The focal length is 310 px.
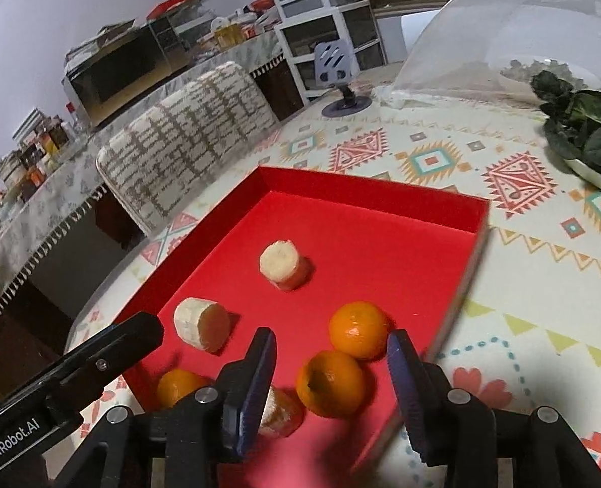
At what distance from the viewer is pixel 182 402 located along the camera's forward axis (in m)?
0.073

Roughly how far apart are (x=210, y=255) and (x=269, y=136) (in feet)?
0.828

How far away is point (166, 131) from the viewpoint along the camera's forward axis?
0.551 metres

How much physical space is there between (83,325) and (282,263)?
295 millimetres

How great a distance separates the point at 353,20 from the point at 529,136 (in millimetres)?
1219

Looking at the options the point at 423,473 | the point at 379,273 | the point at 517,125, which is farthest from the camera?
the point at 517,125

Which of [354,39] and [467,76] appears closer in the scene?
[467,76]

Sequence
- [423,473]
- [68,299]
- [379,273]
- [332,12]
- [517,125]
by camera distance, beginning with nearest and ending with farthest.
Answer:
[423,473] → [379,273] → [517,125] → [332,12] → [68,299]

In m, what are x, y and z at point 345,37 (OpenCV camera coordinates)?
(0.168, -0.887, 1.104)

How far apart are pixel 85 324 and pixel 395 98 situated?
0.520 metres

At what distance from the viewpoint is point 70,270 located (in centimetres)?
124.4

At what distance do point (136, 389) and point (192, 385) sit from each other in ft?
0.169

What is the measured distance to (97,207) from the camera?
4.142 ft

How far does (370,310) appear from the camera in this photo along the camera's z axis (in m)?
0.162

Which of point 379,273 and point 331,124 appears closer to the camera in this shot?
point 379,273

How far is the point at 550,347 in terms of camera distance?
12.7cm

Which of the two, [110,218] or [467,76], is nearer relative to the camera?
[467,76]

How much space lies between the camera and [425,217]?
222mm

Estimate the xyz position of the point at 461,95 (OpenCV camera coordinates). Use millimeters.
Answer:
(216, -209, 351)

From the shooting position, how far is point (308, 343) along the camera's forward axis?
192 mm

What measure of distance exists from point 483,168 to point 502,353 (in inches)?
7.21

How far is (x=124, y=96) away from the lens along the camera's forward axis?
0.981m

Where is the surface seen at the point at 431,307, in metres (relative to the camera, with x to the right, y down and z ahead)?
(0.081, 0.039, 0.177)
